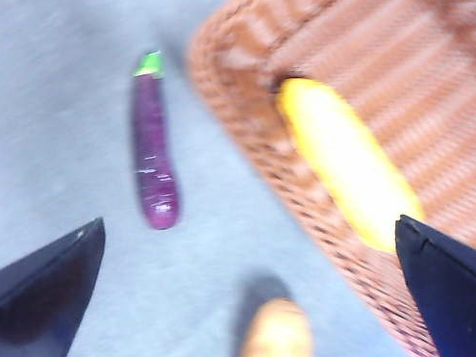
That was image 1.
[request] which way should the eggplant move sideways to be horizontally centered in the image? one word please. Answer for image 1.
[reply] right
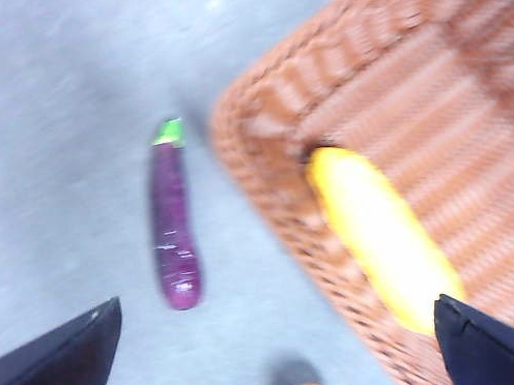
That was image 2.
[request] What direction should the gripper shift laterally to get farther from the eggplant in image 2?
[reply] right
